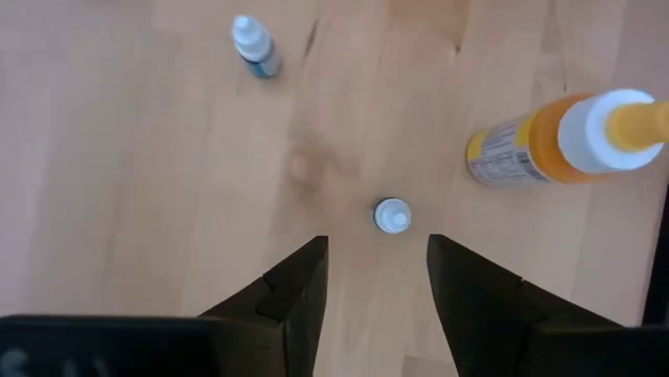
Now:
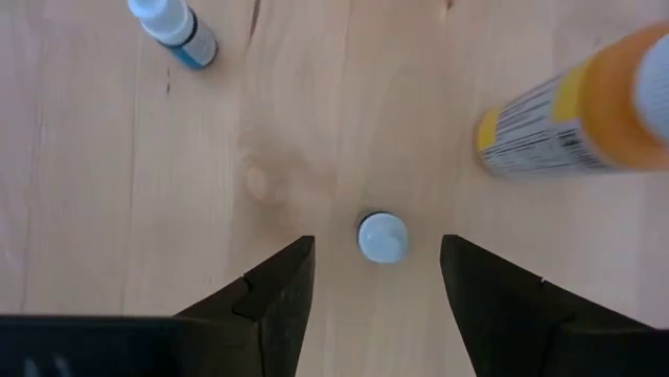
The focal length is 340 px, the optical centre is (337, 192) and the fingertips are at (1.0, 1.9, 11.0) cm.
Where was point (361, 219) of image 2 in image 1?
[377, 202]
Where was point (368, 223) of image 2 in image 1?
[382, 205]
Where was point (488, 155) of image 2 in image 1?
[475, 165]
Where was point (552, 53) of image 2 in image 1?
[530, 93]
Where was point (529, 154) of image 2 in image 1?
[500, 166]
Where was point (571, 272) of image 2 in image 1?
[528, 258]
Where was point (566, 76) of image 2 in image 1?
[525, 117]
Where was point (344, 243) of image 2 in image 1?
[362, 220]
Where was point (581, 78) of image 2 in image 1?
[533, 120]
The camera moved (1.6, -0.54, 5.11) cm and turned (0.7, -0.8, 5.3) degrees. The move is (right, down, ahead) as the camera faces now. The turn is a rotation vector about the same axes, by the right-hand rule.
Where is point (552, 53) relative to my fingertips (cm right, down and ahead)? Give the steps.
In image 1: (530, 93)
Lens distortion: small
With the camera's turn undone = (530, 93) rotated by (-0.7, 0.8, -5.3) degrees = (526, 79)
Parallax in x = 526 - 552 = -26 px
Pixels from centre = 526 - 337 = 189 px
Depth = (focal length * move right - pixels from centre * move ahead) / parallax = (340 * 1.6 - 189 * 5.11) / (-26) = (544 - 965.79) / (-26) = -421.79 / (-26) = 16.2 cm
Right of the camera ≈ 10.4 cm
Down from the camera ≈ -6.7 cm
From the fingertips = (right, down, depth) - fingertips = (10.4, -6.7, 16.2) - (1.0, 1.9, 11.0) = (9.4, -8.6, 5.2) cm
Would closing now pinch that exact spot? no
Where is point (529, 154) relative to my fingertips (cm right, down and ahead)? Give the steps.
In image 1: (500, 166)
Lens distortion: small
With the camera's turn undone = (500, 166) rotated by (-0.7, 0.8, -5.3) degrees = (503, 155)
Parallax in x = 503 - 529 = -26 px
Pixels from centre = 503 - 337 = 166 px
Depth = (focal length * move right - pixels from centre * move ahead) / parallax = (340 * 1.6 - 166 * 5.11) / (-26) = (544 - 848.26) / (-26) = -304.26 / (-26) = 11.7 cm
Right of the camera = (x - centre x) * depth / focal length = (529 - 337) * 11.7 / 340 = 6.6 cm
Down from the camera = (y - centre y) * depth / focal length = (154 - 192) * 11.7 / 340 = -1.3 cm
From the fingertips = (right, down, depth) - fingertips = (6.6, -1.3, 11.7) - (1.0, 1.9, 11.0) = (5.6, -3.2, 0.7) cm
Would closing now pinch that exact spot? no
